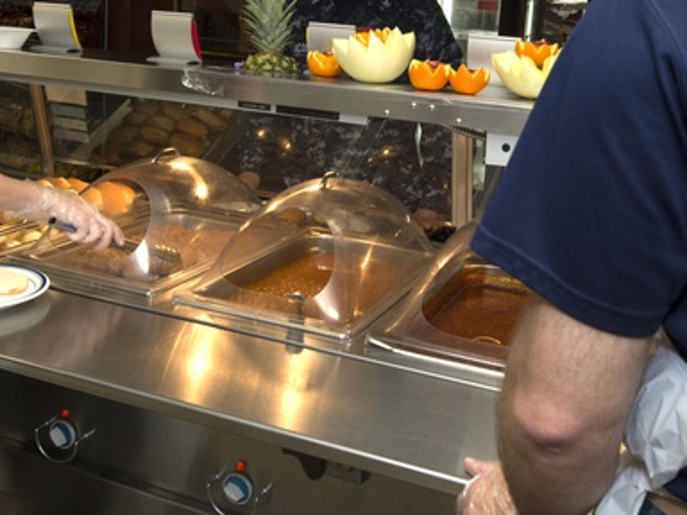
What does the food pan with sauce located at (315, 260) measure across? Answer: 0.28 metres
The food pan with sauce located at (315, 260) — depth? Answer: 2.03 metres
